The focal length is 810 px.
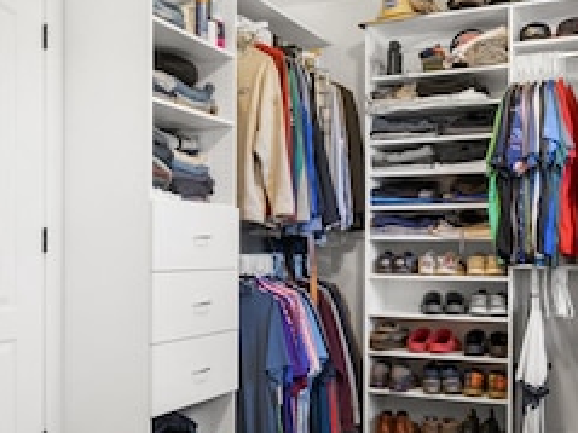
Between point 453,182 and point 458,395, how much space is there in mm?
1053

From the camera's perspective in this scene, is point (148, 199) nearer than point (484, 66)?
Yes

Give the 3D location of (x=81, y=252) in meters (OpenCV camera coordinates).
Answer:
(-0.78, 0.14, 3.03)

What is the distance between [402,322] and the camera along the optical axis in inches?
168

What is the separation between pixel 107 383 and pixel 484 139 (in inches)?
84.6

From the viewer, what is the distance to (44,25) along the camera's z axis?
3.02 metres

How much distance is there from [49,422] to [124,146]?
106 cm

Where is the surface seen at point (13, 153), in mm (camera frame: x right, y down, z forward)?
(-977, -221, 2865)

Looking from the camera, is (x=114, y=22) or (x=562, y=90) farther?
(x=562, y=90)

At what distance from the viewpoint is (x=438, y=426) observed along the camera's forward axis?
13.0 feet

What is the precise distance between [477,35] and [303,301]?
1.58 meters

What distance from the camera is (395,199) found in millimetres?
4168

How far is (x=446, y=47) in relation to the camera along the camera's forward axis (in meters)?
4.32

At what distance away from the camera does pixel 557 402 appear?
3.92m

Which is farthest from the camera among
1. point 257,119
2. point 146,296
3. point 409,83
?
point 409,83

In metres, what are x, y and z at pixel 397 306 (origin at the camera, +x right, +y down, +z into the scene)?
(0.58, 0.48, 4.35)

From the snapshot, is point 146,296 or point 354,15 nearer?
point 146,296

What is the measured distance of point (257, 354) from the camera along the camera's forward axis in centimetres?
352

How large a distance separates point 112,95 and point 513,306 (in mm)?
2169

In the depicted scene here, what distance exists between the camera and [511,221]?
3.69m

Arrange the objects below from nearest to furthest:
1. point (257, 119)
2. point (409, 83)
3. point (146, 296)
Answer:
point (146, 296), point (257, 119), point (409, 83)

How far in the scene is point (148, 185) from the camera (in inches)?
114

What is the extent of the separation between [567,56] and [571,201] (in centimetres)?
73
